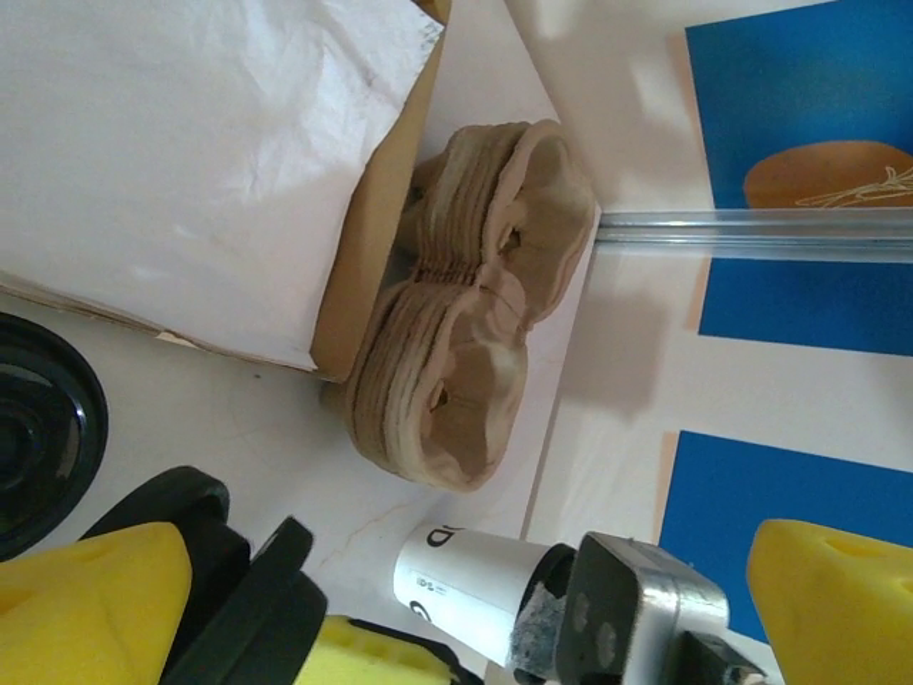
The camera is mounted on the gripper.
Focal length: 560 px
### A list of the two items meant to run from left to right was accidentally written right to left. Which item heads that mistaken list, the white printed cylinder located at (464,578) or the dark round lid?
The white printed cylinder.

### A vertical partition drawn in the image halfway between the white printed cylinder located at (464,578) and the dark round lid splits the picture in two. Which part holds the dark round lid: right or left?
Left.

